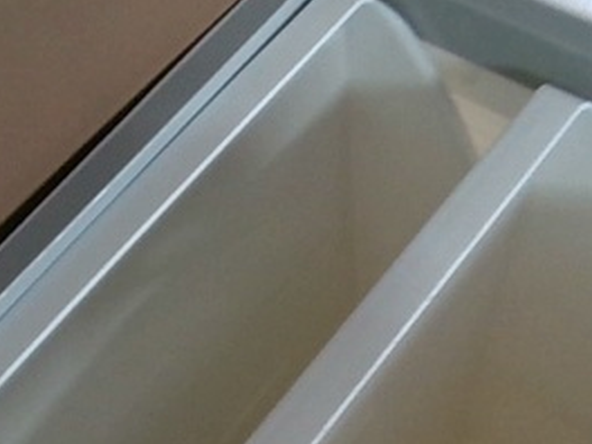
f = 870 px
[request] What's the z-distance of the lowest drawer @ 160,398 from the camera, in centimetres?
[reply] 25.7
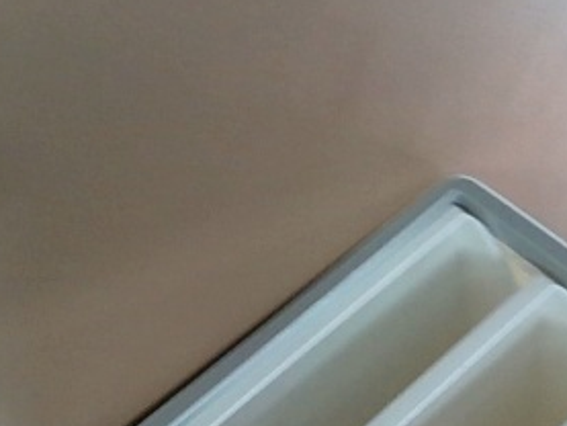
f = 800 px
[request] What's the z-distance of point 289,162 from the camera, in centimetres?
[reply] 36.3
